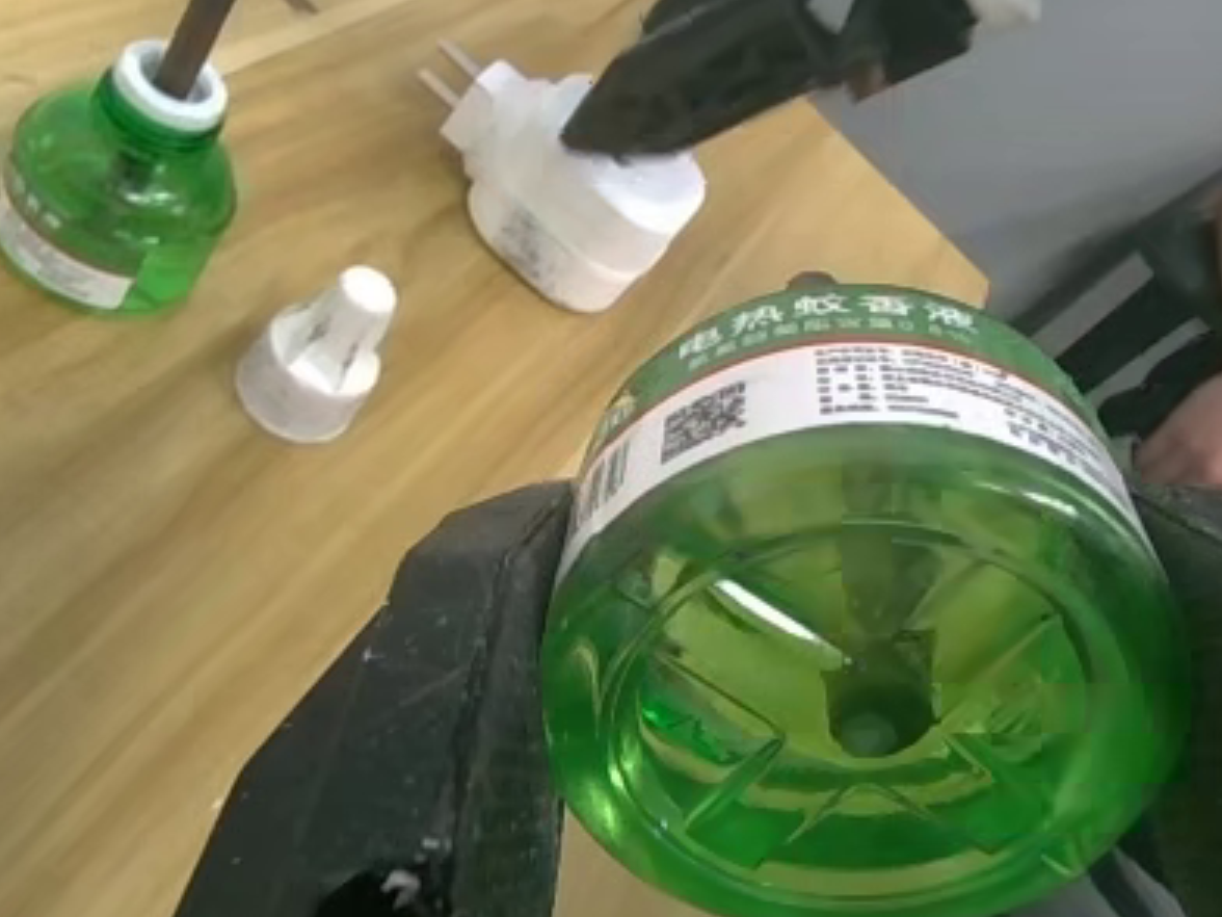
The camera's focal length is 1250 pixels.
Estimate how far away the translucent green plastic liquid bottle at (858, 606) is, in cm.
8.2
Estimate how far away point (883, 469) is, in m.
0.076
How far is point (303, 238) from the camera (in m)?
0.318
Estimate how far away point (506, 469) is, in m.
0.317
